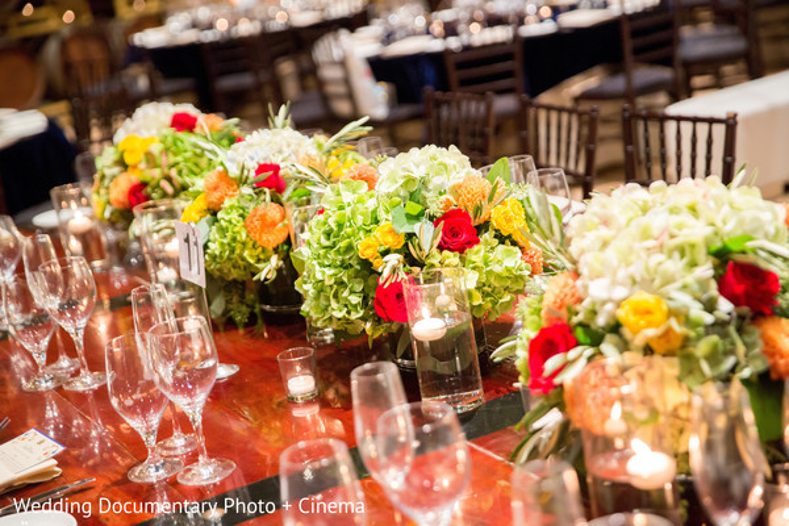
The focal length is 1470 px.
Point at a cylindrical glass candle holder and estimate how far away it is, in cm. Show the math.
Position in the image: (443, 338)
Endpoints: (430, 270), (459, 412)
Apparent size = sqrt((459 - 430)**2 + (412 - 270)**2) = 145 px
Real size ~ 19.5 cm
Depth = focal length * real size / apparent size = 1470 * 19.5 / 145 = 197.7 cm
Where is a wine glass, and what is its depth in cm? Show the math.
Position in the image: (143, 322)
Endpoints: (145, 286), (179, 454)
Apparent size = sqrt((179 - 145)**2 + (454 - 286)**2) = 171 px
Real size ~ 25.5 cm
Depth = focal length * real size / apparent size = 1470 * 25.5 / 171 = 219.2 cm
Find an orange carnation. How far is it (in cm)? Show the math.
Position in the image: (559, 297)
Endpoints: (547, 325), (571, 272)
Apparent size = sqrt((571 - 547)**2 + (325 - 272)**2) = 58 px
Real size ~ 6.8 cm
Depth = focal length * real size / apparent size = 1470 * 6.8 / 58 = 172.3 cm
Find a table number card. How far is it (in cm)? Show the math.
Position in the image: (191, 253)
Endpoints: (184, 222), (199, 286)
Apparent size = sqrt((199 - 184)**2 + (286 - 222)**2) = 66 px
Real size ~ 10.0 cm
Depth = focal length * real size / apparent size = 1470 * 10.0 / 66 = 222.7 cm
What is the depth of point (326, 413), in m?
2.058
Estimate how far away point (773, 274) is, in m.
1.665
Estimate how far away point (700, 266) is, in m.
1.684
